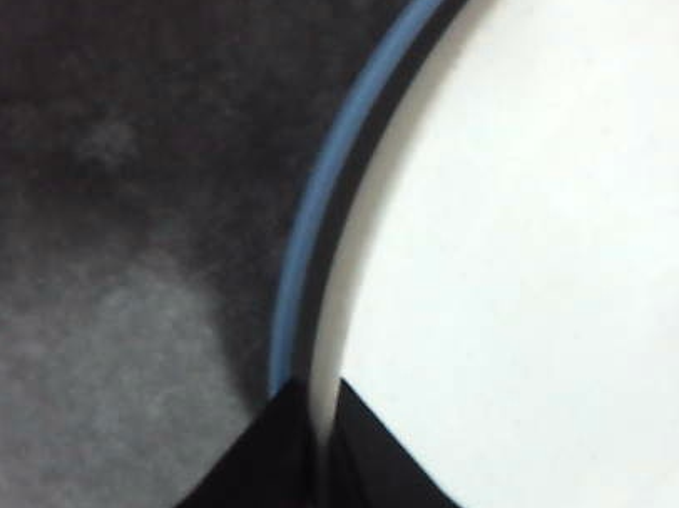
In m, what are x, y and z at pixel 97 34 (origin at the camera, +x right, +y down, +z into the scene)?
(-0.040, -0.037, 0.125)

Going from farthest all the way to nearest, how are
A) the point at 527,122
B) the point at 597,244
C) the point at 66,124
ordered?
1. the point at 597,244
2. the point at 527,122
3. the point at 66,124

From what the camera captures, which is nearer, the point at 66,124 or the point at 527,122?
the point at 66,124

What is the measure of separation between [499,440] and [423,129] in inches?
3.40

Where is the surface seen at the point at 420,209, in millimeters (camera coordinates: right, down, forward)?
(15, -8, 144)

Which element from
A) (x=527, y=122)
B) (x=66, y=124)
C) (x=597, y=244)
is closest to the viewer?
(x=66, y=124)

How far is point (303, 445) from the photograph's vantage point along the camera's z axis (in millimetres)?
106

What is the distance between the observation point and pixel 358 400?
0.11 meters

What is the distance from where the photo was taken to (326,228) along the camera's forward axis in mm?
121

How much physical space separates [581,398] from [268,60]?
0.12 meters

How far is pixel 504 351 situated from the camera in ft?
0.57

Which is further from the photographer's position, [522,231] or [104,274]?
[522,231]

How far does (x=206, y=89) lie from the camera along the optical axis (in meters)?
0.14

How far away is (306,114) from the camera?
0.14m

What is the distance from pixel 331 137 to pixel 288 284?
32 mm

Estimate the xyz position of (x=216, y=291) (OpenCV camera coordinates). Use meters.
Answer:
(-0.024, 0.007, 0.151)

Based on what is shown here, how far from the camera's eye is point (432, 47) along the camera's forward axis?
123 mm

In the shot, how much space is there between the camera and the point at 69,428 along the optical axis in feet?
0.48

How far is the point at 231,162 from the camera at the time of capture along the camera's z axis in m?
0.14

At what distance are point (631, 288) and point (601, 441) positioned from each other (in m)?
0.04

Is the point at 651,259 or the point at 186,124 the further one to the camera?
the point at 651,259

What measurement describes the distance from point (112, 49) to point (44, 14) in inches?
0.47
